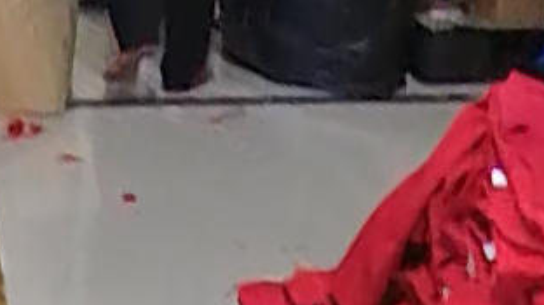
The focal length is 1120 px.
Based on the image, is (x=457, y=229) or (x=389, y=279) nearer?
(x=457, y=229)

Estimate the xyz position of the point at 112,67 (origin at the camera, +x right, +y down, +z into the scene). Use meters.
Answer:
(-0.389, -0.209, 2.716)

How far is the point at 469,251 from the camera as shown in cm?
141.4

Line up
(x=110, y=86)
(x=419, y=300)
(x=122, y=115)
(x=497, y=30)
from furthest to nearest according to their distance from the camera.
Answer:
(x=110, y=86) > (x=497, y=30) > (x=122, y=115) > (x=419, y=300)

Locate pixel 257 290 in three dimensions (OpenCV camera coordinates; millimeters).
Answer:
(-23, 213, 1727)

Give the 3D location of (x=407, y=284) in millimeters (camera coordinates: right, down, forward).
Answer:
(184, 181, 1537)

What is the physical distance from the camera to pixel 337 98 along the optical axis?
2.378 m

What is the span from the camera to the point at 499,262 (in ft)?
4.343

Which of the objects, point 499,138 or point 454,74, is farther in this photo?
point 454,74

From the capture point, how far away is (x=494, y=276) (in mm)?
1340

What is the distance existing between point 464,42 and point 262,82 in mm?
454

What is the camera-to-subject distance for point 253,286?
1.743m

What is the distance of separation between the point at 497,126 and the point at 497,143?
3.2 cm

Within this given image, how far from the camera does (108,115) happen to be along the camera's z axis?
2.227 metres

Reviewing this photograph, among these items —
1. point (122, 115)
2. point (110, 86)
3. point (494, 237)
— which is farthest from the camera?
point (110, 86)

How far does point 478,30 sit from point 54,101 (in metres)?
0.909

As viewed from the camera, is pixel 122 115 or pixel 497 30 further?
pixel 497 30

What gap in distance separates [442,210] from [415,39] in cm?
88.8

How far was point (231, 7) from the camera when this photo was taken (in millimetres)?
2682

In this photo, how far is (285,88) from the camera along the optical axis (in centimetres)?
246.1

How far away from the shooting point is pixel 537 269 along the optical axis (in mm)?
1220

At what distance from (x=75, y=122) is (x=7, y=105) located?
6.97 inches

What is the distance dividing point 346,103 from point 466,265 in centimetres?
103.2
